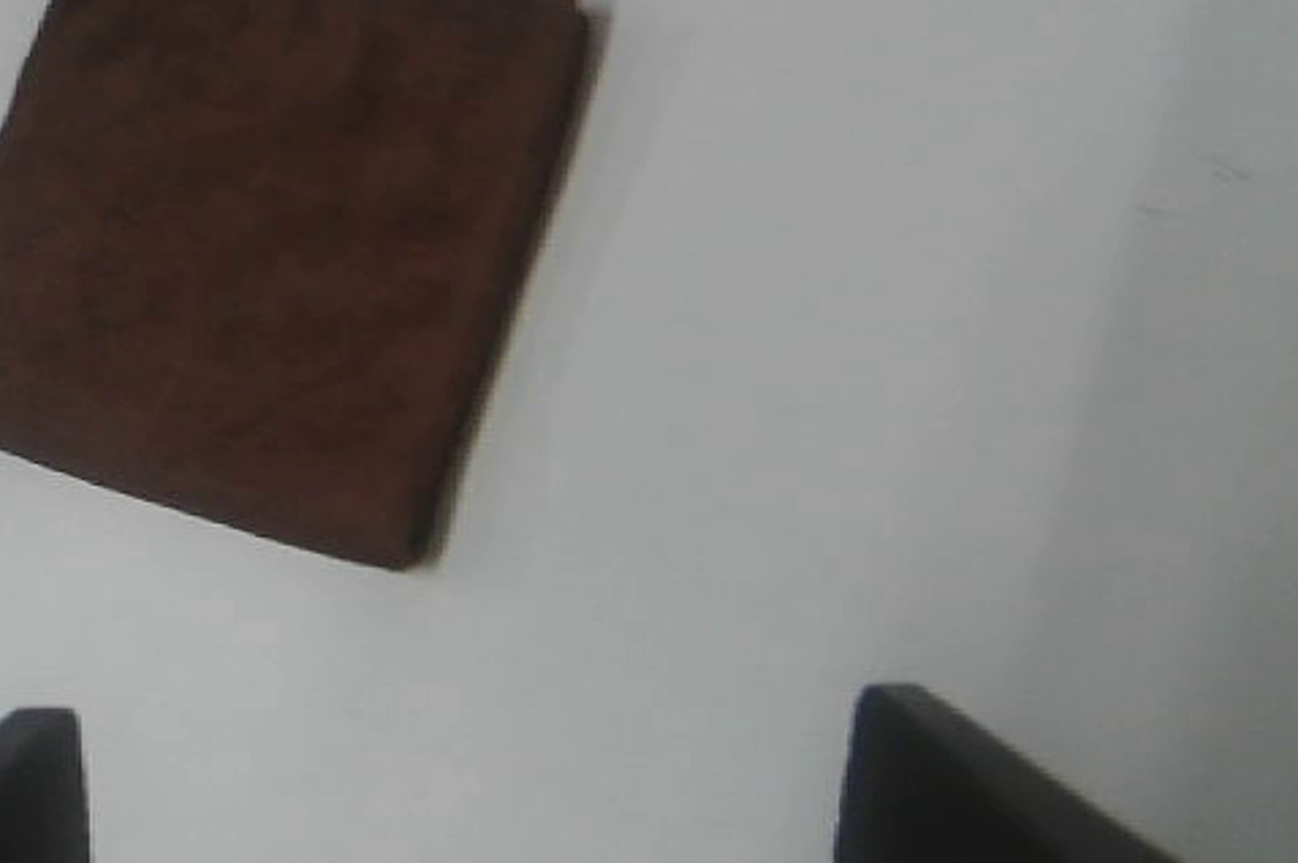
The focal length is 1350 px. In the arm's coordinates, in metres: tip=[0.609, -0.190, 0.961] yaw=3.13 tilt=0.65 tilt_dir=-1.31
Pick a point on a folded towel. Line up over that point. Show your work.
Folded towel: pixel (248, 248)
Going straight down, the gripper lands at: (601, 800)
Offset right in the image ≈ -0.087 m
Offset up in the image ≈ 0.139 m
Image right, in the arm's axes = (cos(yaw), sin(yaw)) = (cos(3.13), sin(3.13)) = (-1.000, 0.012)
Image up, in the arm's axes = (-sin(yaw), cos(yaw)) = (-0.012, -1.000)
Move = offset right × image right + offset up × image up = -0.087 × (-1.000, 0.012) + 0.139 × (-0.012, -1.000) = (0.085, -0.140) m
New position = tip + move = (0.609, -0.190) + (0.085, -0.140) = (0.694, -0.330) m
Length of the move = √(0.085² + (-0.140)²) = 0.164 m
Already lined up (within 0.02 m)? 0.164 ≥ 0.02, so no
